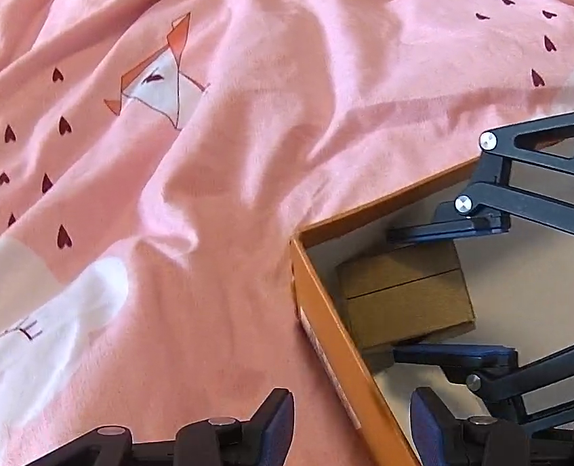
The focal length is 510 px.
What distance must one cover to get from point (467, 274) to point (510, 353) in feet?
0.436

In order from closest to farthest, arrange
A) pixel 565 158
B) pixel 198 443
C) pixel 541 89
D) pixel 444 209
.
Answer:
pixel 198 443, pixel 565 158, pixel 444 209, pixel 541 89

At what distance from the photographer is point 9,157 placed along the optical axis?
1.120ft

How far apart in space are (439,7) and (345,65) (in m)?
0.119

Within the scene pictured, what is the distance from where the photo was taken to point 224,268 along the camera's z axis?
11.43 inches

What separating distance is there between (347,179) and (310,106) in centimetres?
5.9

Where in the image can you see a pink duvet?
(284, 51)

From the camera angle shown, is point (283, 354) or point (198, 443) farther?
point (283, 354)

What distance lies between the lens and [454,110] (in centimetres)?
32.6

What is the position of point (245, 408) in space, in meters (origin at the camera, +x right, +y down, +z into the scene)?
(-0.024, 0.093, 0.259)

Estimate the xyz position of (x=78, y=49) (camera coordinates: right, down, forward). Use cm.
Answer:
(-18.4, -16.1, 39.3)

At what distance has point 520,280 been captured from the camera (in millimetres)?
301

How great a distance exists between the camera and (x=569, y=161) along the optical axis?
15.6 cm

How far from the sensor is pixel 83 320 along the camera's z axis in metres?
0.245

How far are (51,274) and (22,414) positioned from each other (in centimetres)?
11.0

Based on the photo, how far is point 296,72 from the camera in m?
0.348

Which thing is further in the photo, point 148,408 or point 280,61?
point 280,61

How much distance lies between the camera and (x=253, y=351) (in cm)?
27.8
